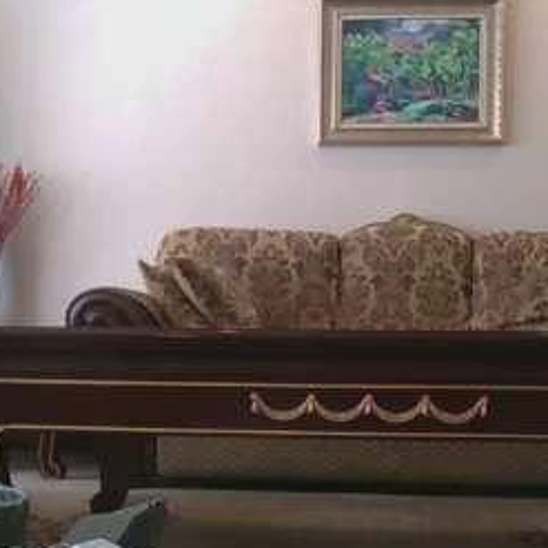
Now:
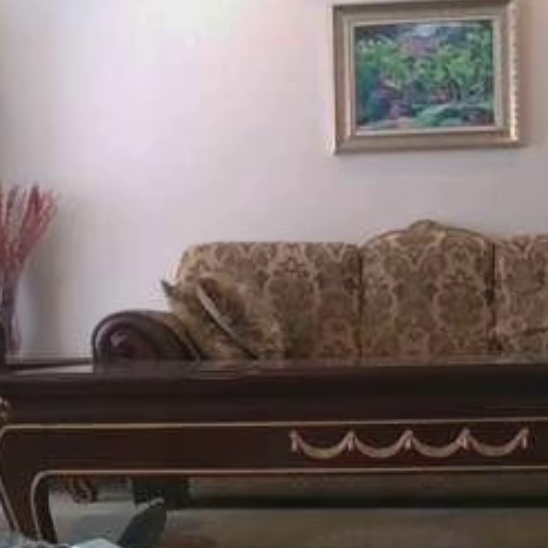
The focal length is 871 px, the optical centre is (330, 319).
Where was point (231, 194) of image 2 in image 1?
[215, 181]
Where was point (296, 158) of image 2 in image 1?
[280, 148]
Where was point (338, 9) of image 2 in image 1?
[327, 3]
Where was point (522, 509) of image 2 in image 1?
[489, 498]
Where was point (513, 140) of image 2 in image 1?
[496, 138]
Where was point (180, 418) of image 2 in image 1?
[142, 376]
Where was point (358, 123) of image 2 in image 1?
[343, 115]
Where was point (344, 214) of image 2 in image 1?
[326, 205]
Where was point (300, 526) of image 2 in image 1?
[266, 506]
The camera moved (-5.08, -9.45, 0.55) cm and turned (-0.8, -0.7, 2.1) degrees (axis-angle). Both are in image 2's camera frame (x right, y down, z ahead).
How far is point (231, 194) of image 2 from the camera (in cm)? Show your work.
Same point in image 1: (215, 181)
Lens distortion: small
Without the rotation = (215, 181) rotated by (0.8, 0.7, -2.1) degrees = (220, 173)
Shift in y = 173 − 194 = -21 px
Pixels from centre = 173 − 319 = -146 px
Depth = (focal length × move down − pixels from centre × move ahead) / shift = (871 × (-9.45) − (-146) × 0.55) / (-21) = (-8230.95 − (-80.3)) / (-21) = -8150.65 / (-21) = 388.1 cm
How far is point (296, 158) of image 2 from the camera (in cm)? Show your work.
Same point in image 1: (280, 148)
Lens distortion: small
Without the rotation = (280, 148) rotated by (0.8, 0.7, -2.1) degrees = (284, 137)
Shift in y = 137 − 158 = -21 px
Pixels from centre = 137 − 319 = -182 px
Depth = (focal length × move down − pixels from centre × move ahead) / shift = (871 × (-9.45) − (-182) × 0.55) / (-21) = (-8230.95 − (-100.1)) / (-21) = -8130.85 / (-21) = 387.2 cm
